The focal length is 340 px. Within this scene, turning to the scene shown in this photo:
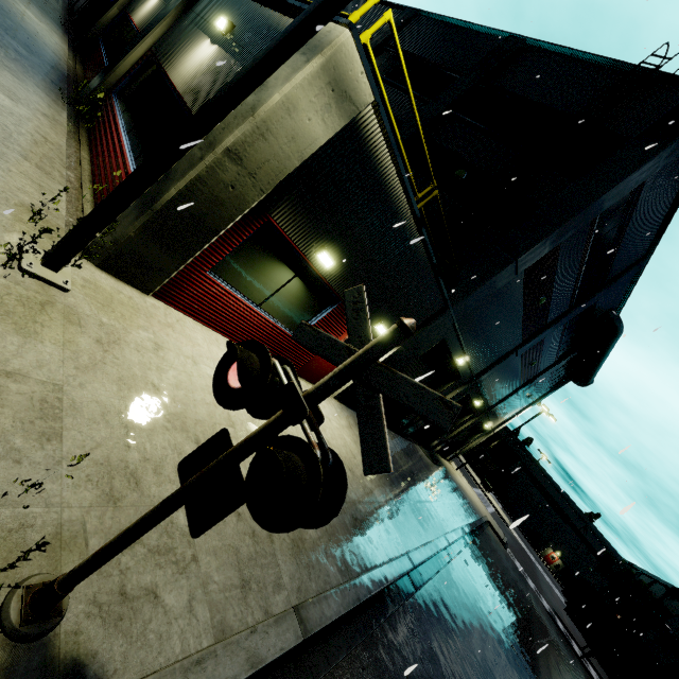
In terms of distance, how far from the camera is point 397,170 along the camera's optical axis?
6465 millimetres

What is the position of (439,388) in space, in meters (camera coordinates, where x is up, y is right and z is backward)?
(-2.48, 5.05, -17.09)

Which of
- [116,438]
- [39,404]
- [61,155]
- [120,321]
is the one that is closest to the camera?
[39,404]

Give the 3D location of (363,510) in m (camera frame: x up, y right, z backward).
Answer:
(-3.84, 0.54, -7.61)

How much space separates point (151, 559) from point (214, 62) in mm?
8414

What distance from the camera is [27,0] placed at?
11.8 metres

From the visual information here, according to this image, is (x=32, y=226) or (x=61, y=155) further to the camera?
(x=61, y=155)

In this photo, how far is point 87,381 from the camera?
3.65 m

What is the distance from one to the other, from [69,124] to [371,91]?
7.79m

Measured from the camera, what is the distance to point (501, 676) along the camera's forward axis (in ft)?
29.1

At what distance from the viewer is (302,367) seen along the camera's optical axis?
10.1 meters

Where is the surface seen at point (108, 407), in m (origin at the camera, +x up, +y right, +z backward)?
(-0.74, -2.49, -3.66)

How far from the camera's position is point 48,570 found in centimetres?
236

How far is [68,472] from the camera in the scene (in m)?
2.89

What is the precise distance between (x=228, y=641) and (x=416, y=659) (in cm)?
480

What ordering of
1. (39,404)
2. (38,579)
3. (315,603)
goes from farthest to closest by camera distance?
(315,603)
(39,404)
(38,579)

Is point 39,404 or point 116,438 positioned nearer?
point 39,404

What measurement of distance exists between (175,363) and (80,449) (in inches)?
87.5

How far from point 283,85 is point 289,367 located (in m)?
4.46

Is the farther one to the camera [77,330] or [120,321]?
[120,321]

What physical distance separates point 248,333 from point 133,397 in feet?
13.0

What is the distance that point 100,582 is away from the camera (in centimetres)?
257

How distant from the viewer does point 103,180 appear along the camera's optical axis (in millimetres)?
6871
